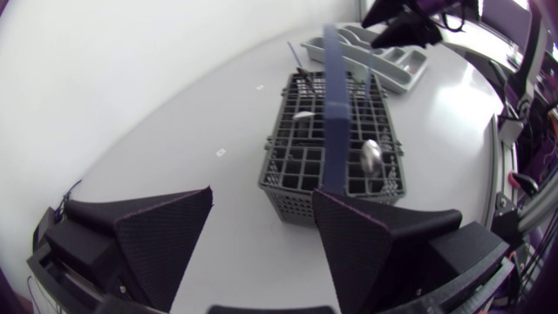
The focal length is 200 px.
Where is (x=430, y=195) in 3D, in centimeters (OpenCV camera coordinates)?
(26.5, 8.9, 24.1)

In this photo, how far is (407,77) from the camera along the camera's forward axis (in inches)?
16.12

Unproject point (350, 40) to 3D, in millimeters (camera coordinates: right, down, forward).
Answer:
(295, -375, 617)

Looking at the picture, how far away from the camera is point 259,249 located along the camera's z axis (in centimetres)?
25.8

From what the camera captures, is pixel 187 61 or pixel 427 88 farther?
pixel 187 61

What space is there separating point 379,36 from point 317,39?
1.371ft

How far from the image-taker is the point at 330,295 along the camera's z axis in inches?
7.58

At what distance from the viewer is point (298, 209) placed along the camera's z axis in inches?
8.87

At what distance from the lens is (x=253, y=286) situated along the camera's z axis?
221 millimetres

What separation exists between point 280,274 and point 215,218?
0.14 meters

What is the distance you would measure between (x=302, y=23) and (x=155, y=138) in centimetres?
86.5

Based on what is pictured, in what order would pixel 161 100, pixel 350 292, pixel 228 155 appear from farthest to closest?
pixel 161 100 → pixel 228 155 → pixel 350 292

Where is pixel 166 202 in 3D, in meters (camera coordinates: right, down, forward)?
(-0.038, 0.022, 0.064)

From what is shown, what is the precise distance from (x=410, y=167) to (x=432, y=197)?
0.07 metres

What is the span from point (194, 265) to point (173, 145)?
30.2cm

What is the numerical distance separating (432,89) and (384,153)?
41.3cm

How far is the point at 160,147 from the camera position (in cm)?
45.8

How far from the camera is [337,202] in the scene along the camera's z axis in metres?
0.07

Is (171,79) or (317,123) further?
(171,79)

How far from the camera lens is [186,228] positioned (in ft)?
0.25

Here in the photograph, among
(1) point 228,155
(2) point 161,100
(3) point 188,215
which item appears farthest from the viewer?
(2) point 161,100

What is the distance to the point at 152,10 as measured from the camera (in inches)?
17.02

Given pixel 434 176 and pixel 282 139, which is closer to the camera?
pixel 282 139
